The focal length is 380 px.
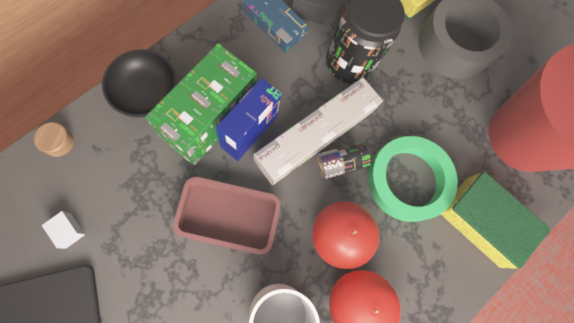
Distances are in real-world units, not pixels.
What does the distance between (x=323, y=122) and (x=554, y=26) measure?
1.333 ft

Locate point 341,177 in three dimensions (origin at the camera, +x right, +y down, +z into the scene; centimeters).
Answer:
(7.1, 2.1, 50.8)

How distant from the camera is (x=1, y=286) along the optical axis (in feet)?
1.403

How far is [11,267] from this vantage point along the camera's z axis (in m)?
0.443

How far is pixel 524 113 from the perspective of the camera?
0.451 metres

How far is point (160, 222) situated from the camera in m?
0.472

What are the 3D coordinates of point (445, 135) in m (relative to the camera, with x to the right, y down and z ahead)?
(0.217, -0.036, 0.537)

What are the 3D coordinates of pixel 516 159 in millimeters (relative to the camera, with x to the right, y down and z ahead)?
(293, -3, 507)

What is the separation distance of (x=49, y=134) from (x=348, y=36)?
38.2 cm

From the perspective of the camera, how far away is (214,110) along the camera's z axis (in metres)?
0.433

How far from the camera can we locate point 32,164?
47.4cm

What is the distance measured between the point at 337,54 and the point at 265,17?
119 mm

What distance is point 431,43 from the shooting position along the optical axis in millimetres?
534

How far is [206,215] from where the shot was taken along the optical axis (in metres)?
0.477

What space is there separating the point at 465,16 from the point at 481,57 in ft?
0.288

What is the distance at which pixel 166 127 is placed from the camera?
0.423 m

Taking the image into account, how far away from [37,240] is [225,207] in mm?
230

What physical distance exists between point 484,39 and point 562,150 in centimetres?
21.5
